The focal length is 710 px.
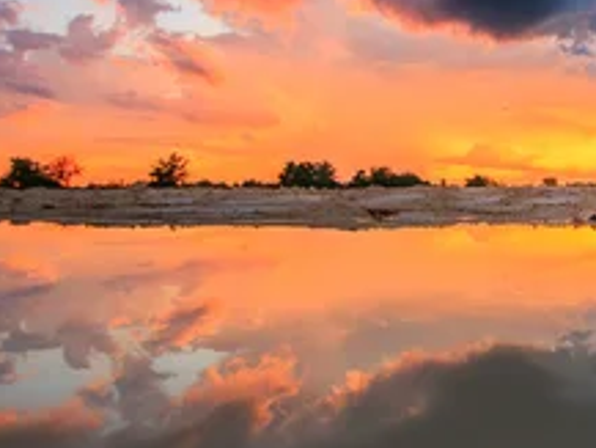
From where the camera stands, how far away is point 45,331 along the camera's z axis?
7385mm

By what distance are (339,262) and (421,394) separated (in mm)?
7336

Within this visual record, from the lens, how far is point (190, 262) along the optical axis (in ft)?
42.1

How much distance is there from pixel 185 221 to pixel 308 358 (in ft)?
70.0

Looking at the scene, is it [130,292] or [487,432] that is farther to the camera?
[130,292]

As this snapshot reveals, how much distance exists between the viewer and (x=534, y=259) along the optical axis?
11.8 meters

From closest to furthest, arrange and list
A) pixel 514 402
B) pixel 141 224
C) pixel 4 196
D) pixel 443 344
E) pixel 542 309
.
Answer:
pixel 514 402
pixel 443 344
pixel 542 309
pixel 141 224
pixel 4 196

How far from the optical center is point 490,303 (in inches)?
306

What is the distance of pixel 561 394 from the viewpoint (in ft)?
14.8

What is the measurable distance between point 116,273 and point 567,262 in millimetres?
7045

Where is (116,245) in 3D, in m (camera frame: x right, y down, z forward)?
(-3.60, 0.45, 16.86)

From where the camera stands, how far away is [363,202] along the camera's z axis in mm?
29018

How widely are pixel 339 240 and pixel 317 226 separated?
17.9 ft

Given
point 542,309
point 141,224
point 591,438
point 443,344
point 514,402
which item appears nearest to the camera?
point 591,438

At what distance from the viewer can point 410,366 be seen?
5461 mm

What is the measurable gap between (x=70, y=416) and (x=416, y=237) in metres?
13.1

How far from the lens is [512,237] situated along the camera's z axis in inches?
662

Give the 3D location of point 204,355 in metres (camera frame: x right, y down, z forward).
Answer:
(-0.65, 1.05, 6.08)

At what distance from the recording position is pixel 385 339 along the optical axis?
633cm

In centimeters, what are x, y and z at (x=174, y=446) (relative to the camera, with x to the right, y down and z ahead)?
(-59, 118, 415)

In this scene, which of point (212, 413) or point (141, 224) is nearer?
point (212, 413)

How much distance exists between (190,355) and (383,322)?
188 cm

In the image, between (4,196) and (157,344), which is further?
(4,196)
